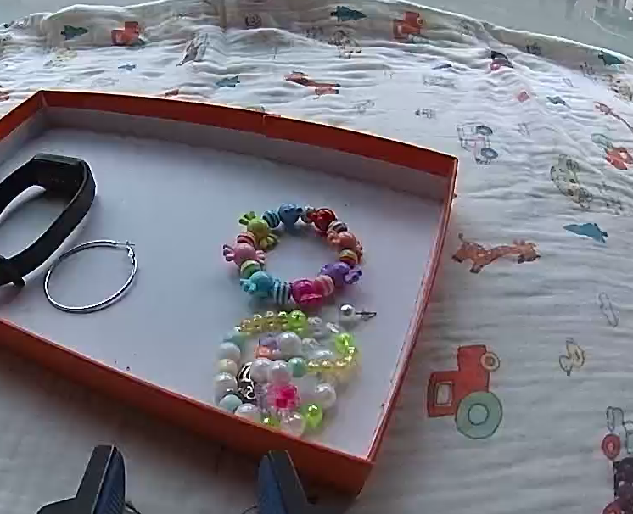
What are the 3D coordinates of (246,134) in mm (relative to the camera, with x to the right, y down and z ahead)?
(-42, -78, 322)

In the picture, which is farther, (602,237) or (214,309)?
(602,237)

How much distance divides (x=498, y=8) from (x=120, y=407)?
1.759 feet

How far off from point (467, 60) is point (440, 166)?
0.723 ft

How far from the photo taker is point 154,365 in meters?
0.209

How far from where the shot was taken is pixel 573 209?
31.2cm

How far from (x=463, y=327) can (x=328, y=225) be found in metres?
0.085

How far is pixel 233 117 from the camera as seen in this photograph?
318 millimetres

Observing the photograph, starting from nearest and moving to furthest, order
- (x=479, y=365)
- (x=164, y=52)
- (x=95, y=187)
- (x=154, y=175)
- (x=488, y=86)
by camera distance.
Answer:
(x=479, y=365) < (x=95, y=187) < (x=154, y=175) < (x=488, y=86) < (x=164, y=52)

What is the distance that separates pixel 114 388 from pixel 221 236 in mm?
109

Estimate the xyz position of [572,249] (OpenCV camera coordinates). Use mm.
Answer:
(152, -8, 282)

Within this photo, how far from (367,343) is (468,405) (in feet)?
0.168

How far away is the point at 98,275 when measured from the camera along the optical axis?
24.6 centimetres

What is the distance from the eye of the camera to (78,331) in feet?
0.720

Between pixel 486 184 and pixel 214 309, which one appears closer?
pixel 214 309

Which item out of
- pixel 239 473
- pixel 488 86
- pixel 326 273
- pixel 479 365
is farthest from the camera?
pixel 488 86

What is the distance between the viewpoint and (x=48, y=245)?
246 mm

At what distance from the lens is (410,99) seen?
0.395 meters

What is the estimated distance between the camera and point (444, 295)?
0.818 feet

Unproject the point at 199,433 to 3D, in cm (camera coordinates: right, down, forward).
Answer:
(-4.2, 6.6, 18.4)

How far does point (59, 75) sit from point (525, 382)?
447mm

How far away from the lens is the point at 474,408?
0.204 metres

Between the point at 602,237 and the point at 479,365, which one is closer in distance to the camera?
the point at 479,365
